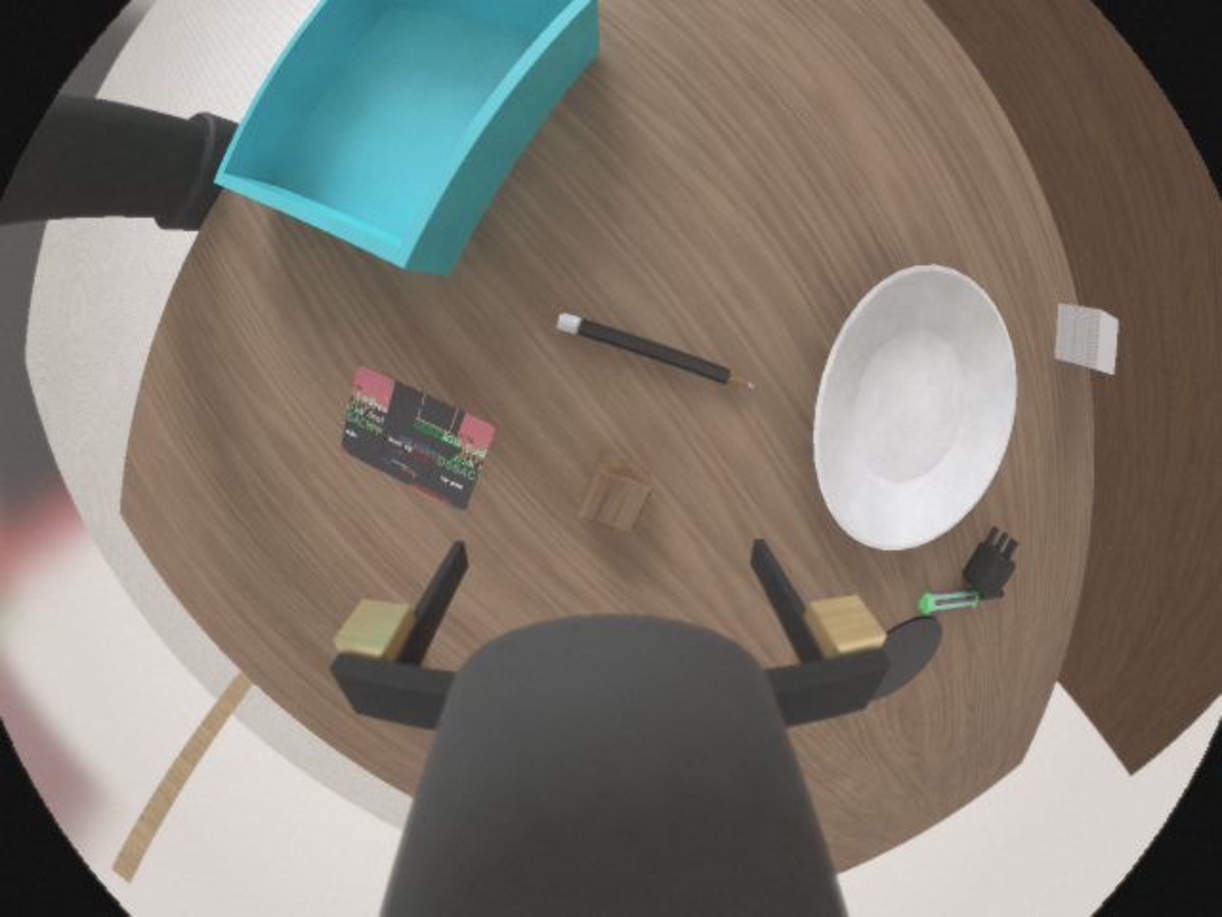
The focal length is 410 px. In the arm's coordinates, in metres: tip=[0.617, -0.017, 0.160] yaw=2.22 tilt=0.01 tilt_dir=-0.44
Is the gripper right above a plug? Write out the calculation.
Plug: at (991, 564)
Where the gripper would land: (609, 451)
Gap right in the picture ≈ 0.288 m
Gap up in the picture ≈ -0.080 m
Picture right, in the arm's axes = (cos(yaw), sin(yaw)) = (cos(2.22), sin(2.22)) = (-0.605, 0.797)
Picture up, in the arm's axes = (-sin(yaw), cos(yaw)) = (-0.797, -0.605)
Move = gap right × picture right + gap up × picture up = 0.288 × (-0.605, 0.797) + (-0.080) × (-0.797, -0.605) = (-0.110, 0.278) m
Target = tip + move = (0.617, -0.017) + (-0.110, 0.278) = (0.507, 0.261) m
Length of the move = √((-0.110)² + 0.278²) = 0.299 m
Lined up (within 0.02 m)? 0.299 ≥ 0.02, so no
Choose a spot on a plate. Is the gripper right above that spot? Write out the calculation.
Plate: at (913, 407)
Where the gripper would land: (609, 451)
Gap right in the picture ≈ 0.177 m
Gap up in the picture ≈ 0.029 m
Picture right, in the arm's axes = (cos(yaw), sin(yaw)) = (cos(2.22), sin(2.22)) = (-0.605, 0.797)
Picture up, in the arm's axes = (-sin(yaw), cos(yaw)) = (-0.797, -0.605)
Move = gap right × picture right + gap up × picture up = 0.177 × (-0.605, 0.797) + 0.029 × (-0.797, -0.605) = (-0.130, 0.124) m
Target = tip + move = (0.617, -0.017) + (-0.130, 0.124) = (0.487, 0.107) m
Length of the move = √((-0.130)² + 0.124²) = 0.180 m
Lined up (within 0.02 m)? 0.180 ≥ 0.02, so no
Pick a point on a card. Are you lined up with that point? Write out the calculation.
Card: at (415, 438)
Where the gripper would land: (609, 451)
Gap right in the picture ≈ -0.105 m
Gap up in the picture ≈ 0.008 m
Picture right, in the arm's axes = (cos(yaw), sin(yaw)) = (cos(2.22), sin(2.22)) = (-0.605, 0.797)
Picture up, in the arm's axes = (-sin(yaw), cos(yaw)) = (-0.797, -0.605)
Move = gap right × picture right + gap up × picture up = -0.105 × (-0.605, 0.797) + 0.008 × (-0.797, -0.605) = (0.057, -0.089) m
Target = tip + move = (0.617, -0.017) + (0.057, -0.089) = (0.674, -0.106) m
Length of the move = √(0.057² + (-0.089)²) = 0.106 m
Lined up (within 0.02 m)? 0.106 ≥ 0.02, so no
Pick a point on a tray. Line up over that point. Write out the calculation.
Tray: at (405, 117)
Where the gripper would land: (609, 451)
Gap right in the picture ≈ -0.105 m
Gap up in the picture ≈ 0.185 m
Picture right, in the arm's axes = (cos(yaw), sin(yaw)) = (cos(2.22), sin(2.22)) = (-0.605, 0.797)
Picture up, in the arm's axes = (-sin(yaw), cos(yaw)) = (-0.797, -0.605)
Move = gap right × picture right + gap up × picture up = -0.105 × (-0.605, 0.797) + 0.185 × (-0.797, -0.605) = (-0.084, -0.196) m
Target = tip + move = (0.617, -0.017) + (-0.084, -0.196) = (0.533, -0.213) m
Length of the move = √((-0.084)² + (-0.196)²) = 0.213 m
Lined up before moving (within 0.02 m)? 0.213 ≥ 0.02, so no
